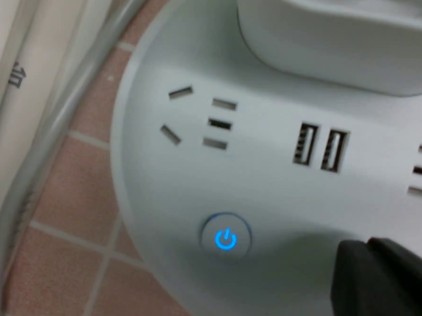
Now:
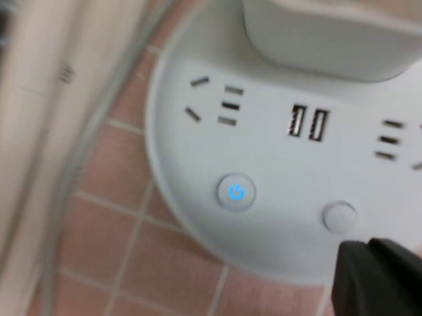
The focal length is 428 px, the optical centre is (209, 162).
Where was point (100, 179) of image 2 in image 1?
[58, 207]
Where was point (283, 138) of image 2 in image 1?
[288, 166]
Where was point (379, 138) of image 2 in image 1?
[414, 169]
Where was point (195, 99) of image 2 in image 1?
[175, 115]
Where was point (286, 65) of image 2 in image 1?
[293, 72]
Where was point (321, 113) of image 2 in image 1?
[337, 134]
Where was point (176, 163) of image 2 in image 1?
[150, 195]
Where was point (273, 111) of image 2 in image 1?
[275, 131]
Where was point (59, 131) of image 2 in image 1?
[7, 147]
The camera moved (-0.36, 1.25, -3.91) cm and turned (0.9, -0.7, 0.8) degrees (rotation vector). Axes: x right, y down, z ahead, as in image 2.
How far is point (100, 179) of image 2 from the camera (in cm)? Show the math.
Same point in image 1: (58, 207)
Lens distortion: small
Without the rotation = (58, 207) rotated by (-0.9, 0.7, -0.8) degrees = (64, 216)
Parallax in y = 216 - 179 = 37 px
Pixels from centre = 216 - 162 = 54 px
Depth = (focal length * move down - pixels from centre * move ahead) / parallax = (428 * 1.25 - 54 * (-3.91)) / 37 = (535 - (-211.14)) / 37 = 746.14 / 37 = 20.2 cm
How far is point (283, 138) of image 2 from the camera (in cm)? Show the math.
Same point in image 1: (288, 166)
Lens distortion: small
Without the rotation = (288, 166) rotated by (-0.9, 0.7, -0.8) degrees = (294, 172)
Parallax in y = 172 - 138 = 34 px
Pixels from centre = 172 - 162 = 10 px
Depth = (focal length * move down - pixels from centre * move ahead) / parallax = (428 * 1.25 - 10 * (-3.91)) / 34 = (535 - (-39.1)) / 34 = 574.1 / 34 = 16.9 cm
